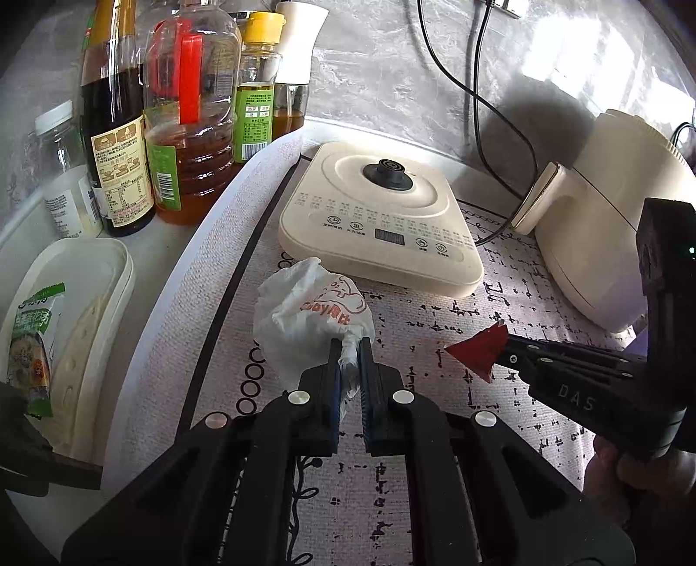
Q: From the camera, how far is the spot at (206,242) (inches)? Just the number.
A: 6.3
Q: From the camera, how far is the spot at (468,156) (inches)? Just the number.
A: 13.2
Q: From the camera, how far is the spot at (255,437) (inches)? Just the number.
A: 2.3
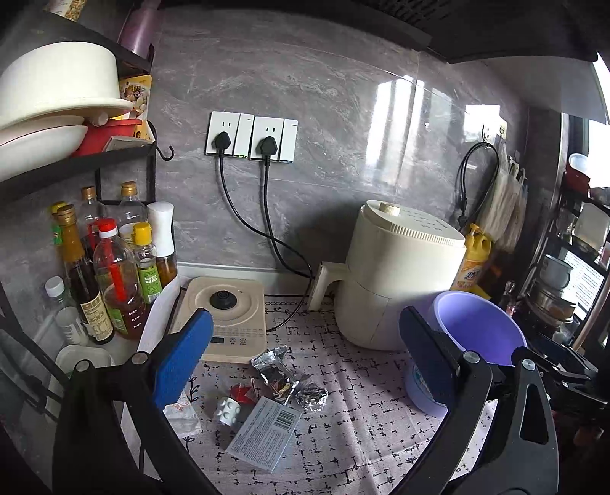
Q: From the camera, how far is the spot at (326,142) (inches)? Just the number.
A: 17.9
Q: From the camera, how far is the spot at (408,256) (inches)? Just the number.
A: 13.2
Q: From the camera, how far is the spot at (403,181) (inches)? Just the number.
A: 20.6
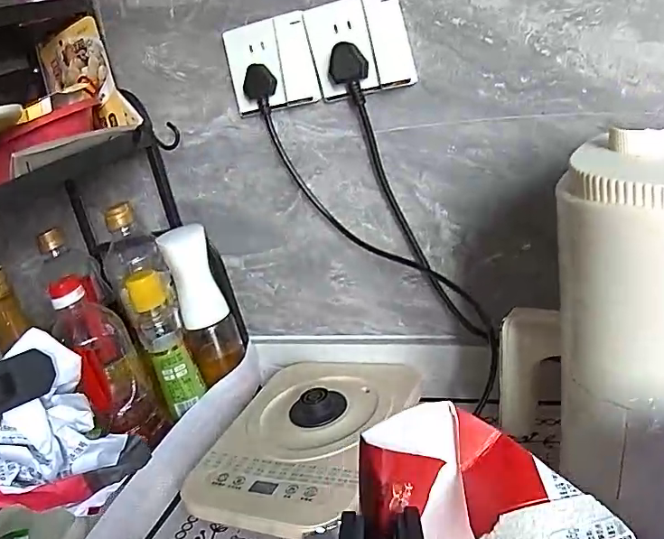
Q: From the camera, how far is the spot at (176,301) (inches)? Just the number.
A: 22.4
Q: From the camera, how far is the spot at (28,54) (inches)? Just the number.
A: 22.7
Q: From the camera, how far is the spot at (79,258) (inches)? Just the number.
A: 23.8
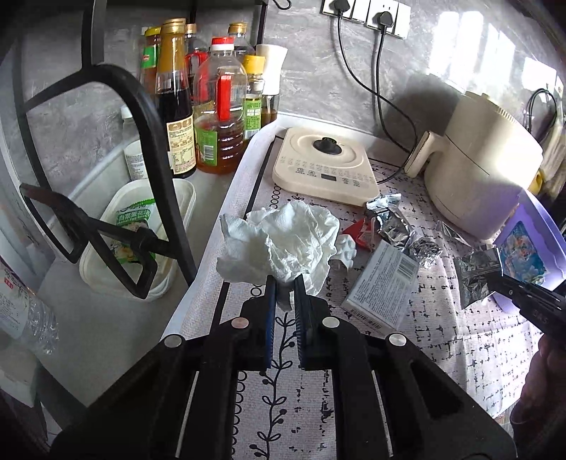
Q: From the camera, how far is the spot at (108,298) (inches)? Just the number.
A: 6.6
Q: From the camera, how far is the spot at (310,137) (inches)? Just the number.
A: 16.6
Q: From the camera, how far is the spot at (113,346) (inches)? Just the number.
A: 5.5
